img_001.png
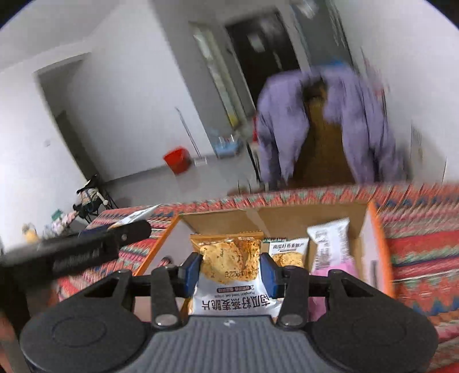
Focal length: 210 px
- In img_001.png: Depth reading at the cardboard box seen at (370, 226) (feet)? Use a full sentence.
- Seen from the camera, the cardboard box seen at (370, 226) lies at a depth of 0.8 feet.
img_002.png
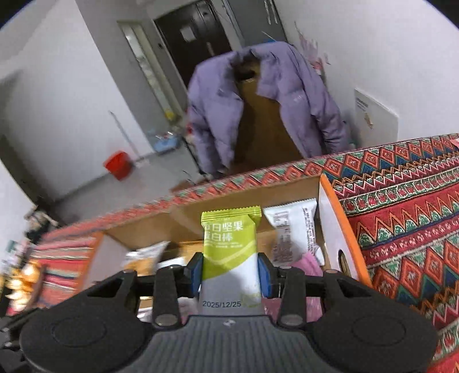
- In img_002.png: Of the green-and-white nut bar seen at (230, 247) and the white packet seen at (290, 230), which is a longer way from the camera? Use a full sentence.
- Of the green-and-white nut bar seen at (230, 247) and the white packet seen at (290, 230), the one sitting further away is the white packet.
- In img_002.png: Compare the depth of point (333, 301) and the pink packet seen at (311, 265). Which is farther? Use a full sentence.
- Comparing point (333, 301) with the pink packet seen at (311, 265), the object at greater depth is the pink packet seen at (311, 265).
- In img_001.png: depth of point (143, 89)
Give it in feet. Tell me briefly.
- The camera sees point (143, 89) at a depth of 7.8 feet.
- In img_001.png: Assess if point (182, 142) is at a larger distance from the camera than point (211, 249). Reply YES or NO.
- YES
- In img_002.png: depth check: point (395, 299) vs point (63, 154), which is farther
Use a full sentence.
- Of point (395, 299) and point (63, 154), the more distant from the viewpoint is point (63, 154).
